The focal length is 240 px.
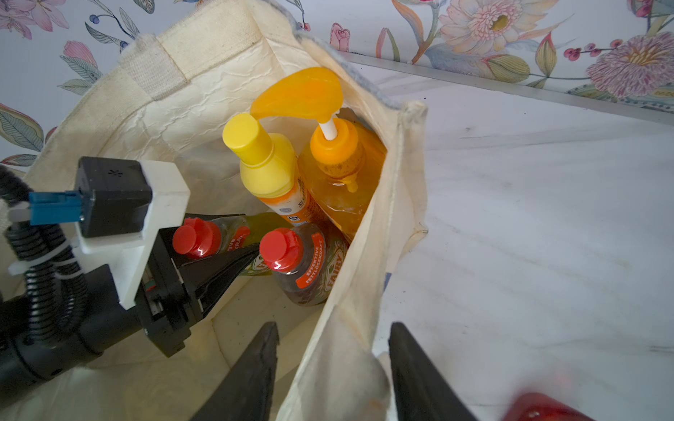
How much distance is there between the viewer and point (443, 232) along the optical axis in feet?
1.130

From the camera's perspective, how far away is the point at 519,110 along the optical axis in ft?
1.216

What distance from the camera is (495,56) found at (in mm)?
387

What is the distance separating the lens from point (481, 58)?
0.399 meters

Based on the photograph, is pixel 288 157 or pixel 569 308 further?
pixel 569 308

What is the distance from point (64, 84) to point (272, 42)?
1.516 ft

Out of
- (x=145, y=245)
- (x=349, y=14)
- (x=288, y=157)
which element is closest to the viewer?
(x=145, y=245)

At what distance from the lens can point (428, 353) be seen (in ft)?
1.013

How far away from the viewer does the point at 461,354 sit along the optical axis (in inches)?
11.84

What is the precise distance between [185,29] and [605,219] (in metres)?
0.468

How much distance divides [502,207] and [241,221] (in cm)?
33.7

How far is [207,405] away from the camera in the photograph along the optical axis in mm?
61

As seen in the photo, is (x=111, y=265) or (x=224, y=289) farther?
(x=224, y=289)

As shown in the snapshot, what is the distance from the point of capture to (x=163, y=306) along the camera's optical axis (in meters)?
0.174

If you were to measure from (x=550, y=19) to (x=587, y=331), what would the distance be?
36.4 centimetres

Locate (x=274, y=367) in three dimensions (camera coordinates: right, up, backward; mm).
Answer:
(-25, -58, -98)

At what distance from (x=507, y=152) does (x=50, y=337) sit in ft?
1.630

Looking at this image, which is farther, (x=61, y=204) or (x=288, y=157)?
(x=288, y=157)

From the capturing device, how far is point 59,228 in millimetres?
150

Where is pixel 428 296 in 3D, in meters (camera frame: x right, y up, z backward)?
(0.120, -0.104, -0.326)

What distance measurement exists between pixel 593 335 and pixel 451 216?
0.605 ft

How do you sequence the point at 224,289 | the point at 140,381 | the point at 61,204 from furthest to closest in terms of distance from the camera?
the point at 140,381
the point at 224,289
the point at 61,204

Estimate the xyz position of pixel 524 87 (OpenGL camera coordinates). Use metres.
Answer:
(0.303, 0.186, -0.392)
